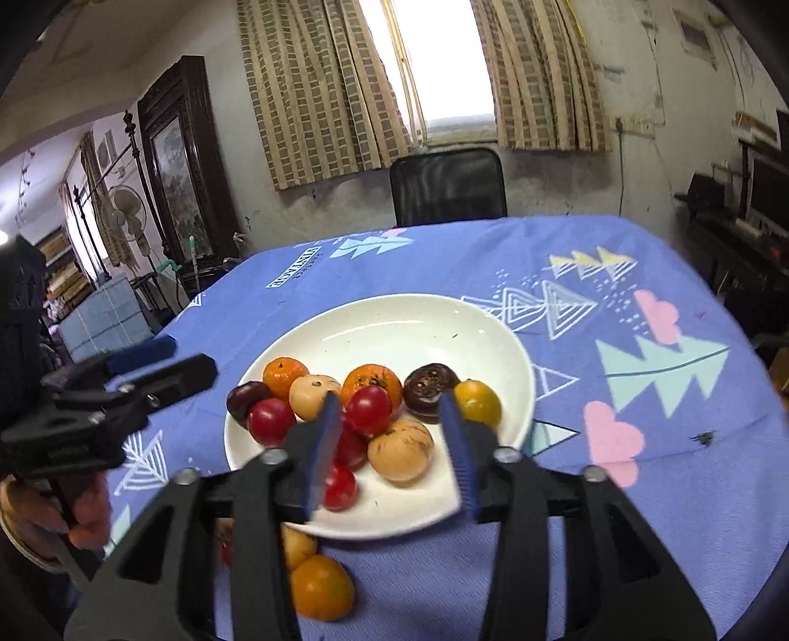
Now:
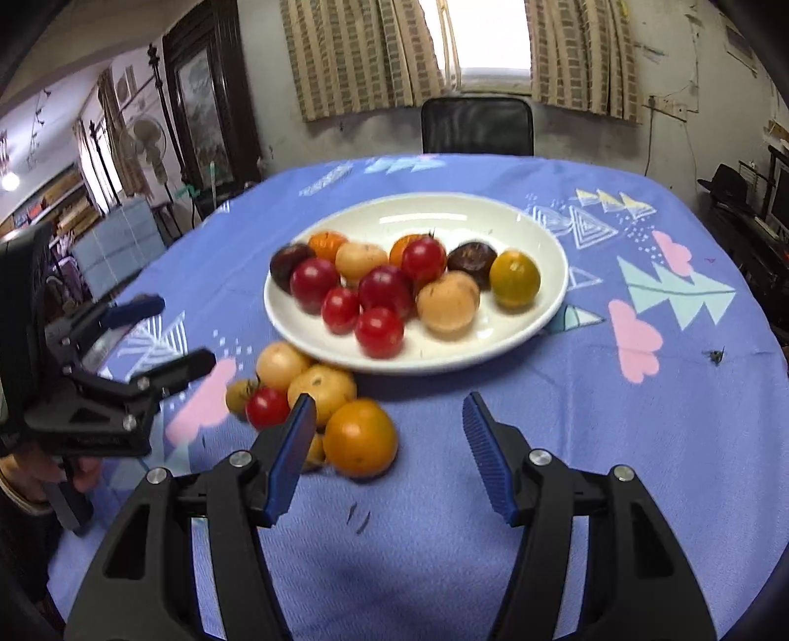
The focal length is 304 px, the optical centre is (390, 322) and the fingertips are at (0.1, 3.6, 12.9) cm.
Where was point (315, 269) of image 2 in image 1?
[269, 412]
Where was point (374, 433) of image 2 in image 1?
[332, 590]
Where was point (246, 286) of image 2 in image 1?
[215, 406]
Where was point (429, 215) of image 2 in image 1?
[392, 322]
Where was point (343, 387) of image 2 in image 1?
[302, 544]
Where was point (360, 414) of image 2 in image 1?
[318, 574]
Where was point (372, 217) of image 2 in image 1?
[333, 328]
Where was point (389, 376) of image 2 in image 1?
[345, 540]
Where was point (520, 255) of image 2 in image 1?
[479, 386]
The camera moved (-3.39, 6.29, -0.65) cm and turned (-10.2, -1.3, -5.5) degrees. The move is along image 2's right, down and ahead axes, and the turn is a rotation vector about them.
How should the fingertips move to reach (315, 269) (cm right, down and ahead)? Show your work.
In image 1: (269, 412)
Lens distortion: too large to triangulate
Depth by eye ≈ 22.9 cm
Right of the camera ≈ -5.8 cm
Down from the camera ≈ -4.1 cm
From the fingertips = (right, down, depth) − fingertips = (-5.8, -4.1, 22.9) − (0.1, 3.6, 12.9) = (-5.9, -7.7, 10.0) cm
Would closing now pinch that exact spot? no
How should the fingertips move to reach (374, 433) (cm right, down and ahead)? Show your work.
In image 1: (332, 590)
Lens distortion: too large to triangulate
Depth by eye ≈ 13.8 cm
Right of the camera ≈ -0.8 cm
Down from the camera ≈ 5.3 cm
From the fingertips = (right, down, depth) − fingertips = (-0.8, 5.3, 13.8) − (0.1, 3.6, 12.9) = (-0.9, 1.7, 0.9) cm
Would closing now pinch that exact spot? maybe
